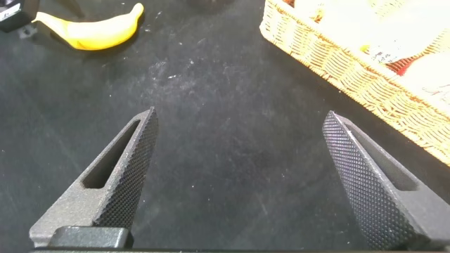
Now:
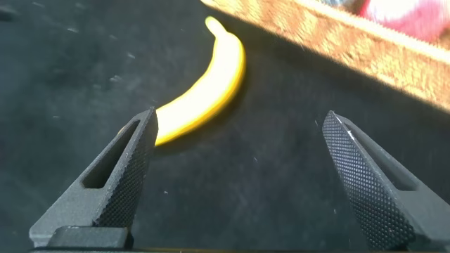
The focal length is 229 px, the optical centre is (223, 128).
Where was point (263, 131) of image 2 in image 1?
[294, 152]
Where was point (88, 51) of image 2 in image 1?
[155, 50]
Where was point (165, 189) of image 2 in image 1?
[192, 183]
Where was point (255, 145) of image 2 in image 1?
[285, 162]
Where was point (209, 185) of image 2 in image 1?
[236, 188]
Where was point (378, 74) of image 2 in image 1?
[404, 128]
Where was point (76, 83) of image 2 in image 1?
[138, 72]
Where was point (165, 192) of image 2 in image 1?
[192, 186]
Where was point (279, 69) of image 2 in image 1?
[318, 104]
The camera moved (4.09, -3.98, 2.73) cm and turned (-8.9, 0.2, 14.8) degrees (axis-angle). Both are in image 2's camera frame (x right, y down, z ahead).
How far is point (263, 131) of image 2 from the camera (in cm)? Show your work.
Same point in image 1: (294, 152)
Lens distortion: small
With the camera's turn undone = (294, 152) rotated by (8.9, -0.2, -14.8) degrees = (292, 98)
Shift in y = 98 - 131 = -33 px
Pixels from centre = 98 - 128 = -30 px
Depth = (focal length * move down - pixels from centre * move ahead) / shift = (229 * (-3.98) - (-30) * 2.73) / (-33) = (-911.42 - (-81.9)) / (-33) = -829.52 / (-33) = 25.1 cm
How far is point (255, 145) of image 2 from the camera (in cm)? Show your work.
Same point in image 1: (285, 162)
Lens distortion: small
With the camera's turn undone = (285, 162) rotated by (8.9, -0.2, -14.8) degrees = (286, 110)
Shift in y = 110 - 145 = -35 px
Pixels from centre = 110 - 128 = -18 px
Depth = (focal length * move down - pixels from centre * move ahead) / shift = (229 * (-3.98) - (-18) * 2.73) / (-35) = (-911.42 - (-49.14)) / (-35) = -862.28 / (-35) = 24.6 cm
